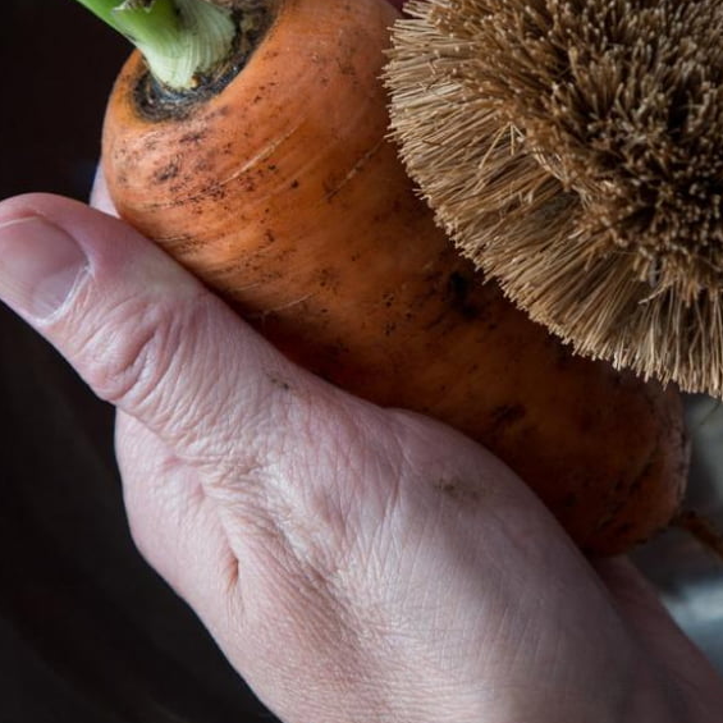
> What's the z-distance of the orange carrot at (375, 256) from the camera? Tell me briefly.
The z-distance from the camera to the orange carrot at (375, 256) is 24.1cm.
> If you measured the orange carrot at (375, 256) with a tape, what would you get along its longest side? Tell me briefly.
At full length, the orange carrot at (375, 256) measures close to 10.1cm.
